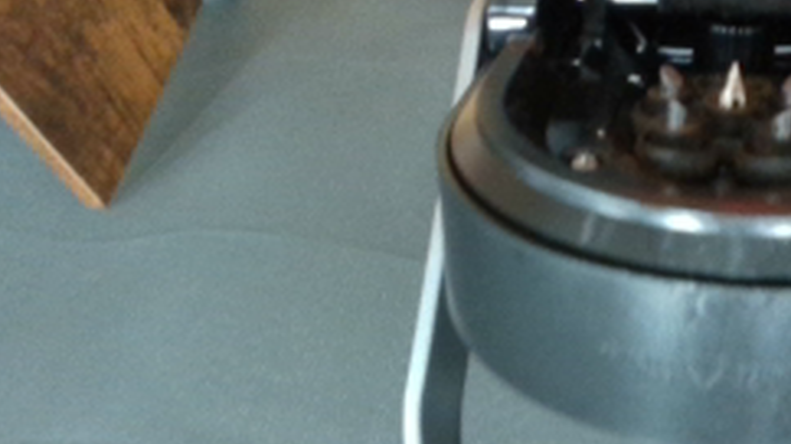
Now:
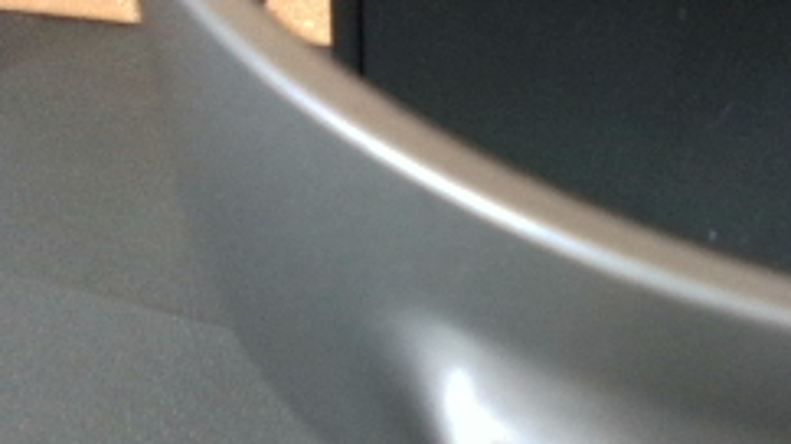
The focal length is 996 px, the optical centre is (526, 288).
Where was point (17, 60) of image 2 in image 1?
[276, 32]
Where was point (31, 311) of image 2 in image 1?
[318, 268]
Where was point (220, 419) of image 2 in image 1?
hidden
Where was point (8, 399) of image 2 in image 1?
[313, 339]
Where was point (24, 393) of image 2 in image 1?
[323, 334]
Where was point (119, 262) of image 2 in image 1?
[373, 222]
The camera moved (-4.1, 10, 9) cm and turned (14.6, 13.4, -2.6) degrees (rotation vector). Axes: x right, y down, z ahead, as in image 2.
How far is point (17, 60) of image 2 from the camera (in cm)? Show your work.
In image 1: (276, 32)
Lens distortion: small
Corrected for the turn = (276, 32) rotated by (-14.6, -13.4, 2.6) degrees = (28, 264)
Shift in y = 264 - 60 = 204 px
Pixels from centre = 264 - 288 = -24 px
Depth = (focal length * move down - pixels from centre * move ahead) / shift = (996 * 10 - (-24) * 9) / 204 = (9960 - (-216)) / 204 = 10176 / 204 = 49.9 cm
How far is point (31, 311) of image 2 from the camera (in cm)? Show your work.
In image 1: (318, 268)
Lens distortion: small
Corrected for the turn = (318, 268) rotated by (-14.6, -13.4, 2.6) degrees = (41, 520)
Shift in y = 520 - 311 = 209 px
Pixels from centre = 520 - 288 = 232 px
Depth = (focal length * move down - pixels from centre * move ahead) / shift = (996 * 10 - 232 * 9) / 209 = (9960 - 2088) / 209 = 7872 / 209 = 37.7 cm
